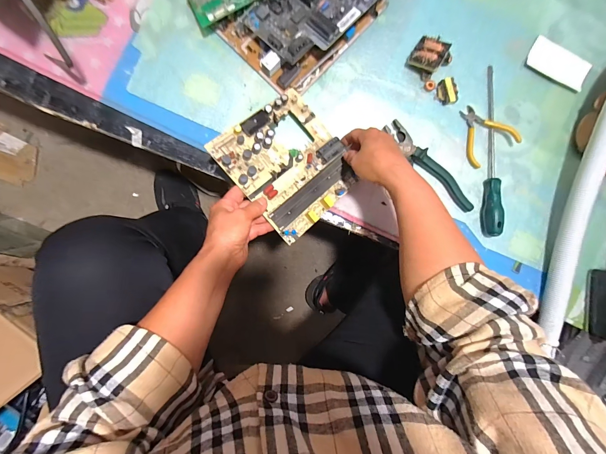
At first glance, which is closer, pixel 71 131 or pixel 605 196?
pixel 605 196

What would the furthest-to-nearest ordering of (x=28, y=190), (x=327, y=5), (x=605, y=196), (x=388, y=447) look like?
(x=28, y=190), (x=605, y=196), (x=327, y=5), (x=388, y=447)

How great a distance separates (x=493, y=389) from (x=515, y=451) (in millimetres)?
38

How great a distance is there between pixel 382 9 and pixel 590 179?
427 mm

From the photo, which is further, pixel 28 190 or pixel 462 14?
pixel 28 190

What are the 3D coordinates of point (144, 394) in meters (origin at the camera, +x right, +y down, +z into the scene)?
(-0.145, 0.153, 0.263)

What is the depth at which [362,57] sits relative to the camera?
494mm

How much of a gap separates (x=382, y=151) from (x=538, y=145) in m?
0.337

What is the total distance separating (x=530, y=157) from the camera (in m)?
0.495

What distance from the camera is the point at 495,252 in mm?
491

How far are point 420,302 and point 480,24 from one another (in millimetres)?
499

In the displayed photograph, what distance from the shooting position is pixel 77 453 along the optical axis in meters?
0.206

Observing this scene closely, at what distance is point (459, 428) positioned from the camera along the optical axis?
0.236m

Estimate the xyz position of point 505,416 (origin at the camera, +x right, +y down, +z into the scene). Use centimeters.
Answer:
(14.1, 13.2, 20.1)

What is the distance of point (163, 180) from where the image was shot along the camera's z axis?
2.358ft

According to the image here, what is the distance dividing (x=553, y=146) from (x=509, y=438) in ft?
1.677

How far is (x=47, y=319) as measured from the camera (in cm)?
30.5

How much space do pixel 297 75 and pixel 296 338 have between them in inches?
25.09

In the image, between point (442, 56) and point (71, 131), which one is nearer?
point (442, 56)

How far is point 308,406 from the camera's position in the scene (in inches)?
10.07

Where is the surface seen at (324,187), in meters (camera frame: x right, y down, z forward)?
(0.034, -0.062, 0.457)

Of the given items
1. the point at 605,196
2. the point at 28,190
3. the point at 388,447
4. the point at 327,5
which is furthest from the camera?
the point at 28,190

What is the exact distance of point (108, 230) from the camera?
34.2 centimetres
